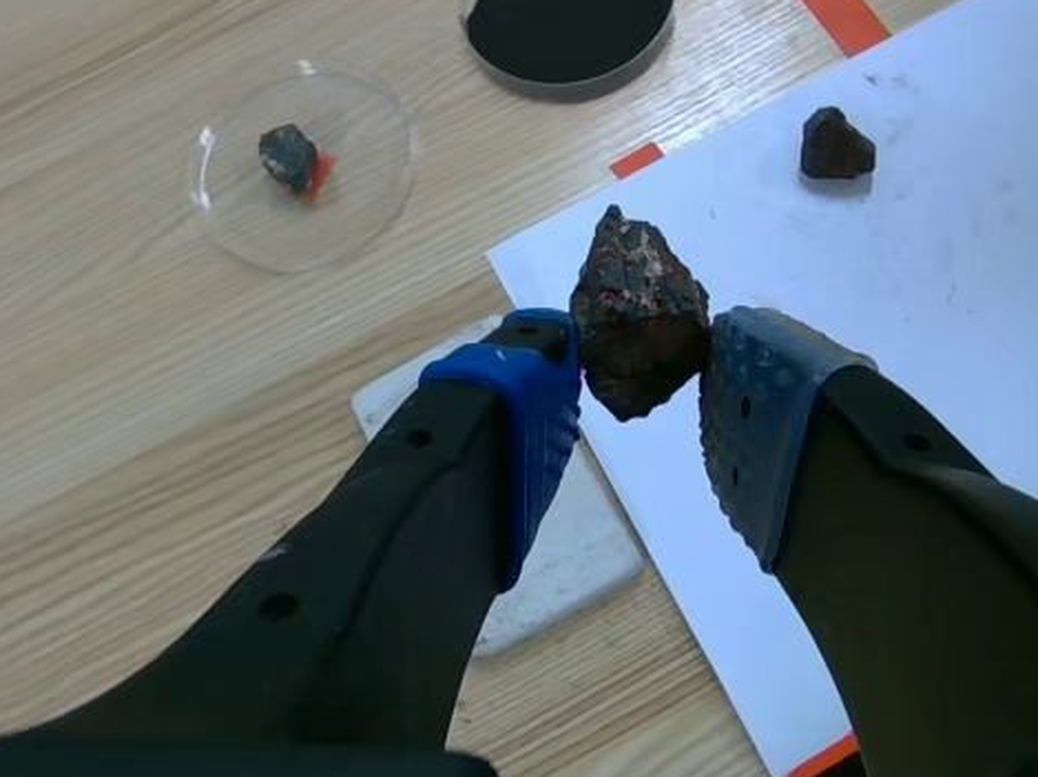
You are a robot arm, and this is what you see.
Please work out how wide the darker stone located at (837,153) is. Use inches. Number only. 1.0
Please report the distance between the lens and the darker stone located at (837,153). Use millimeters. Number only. 307
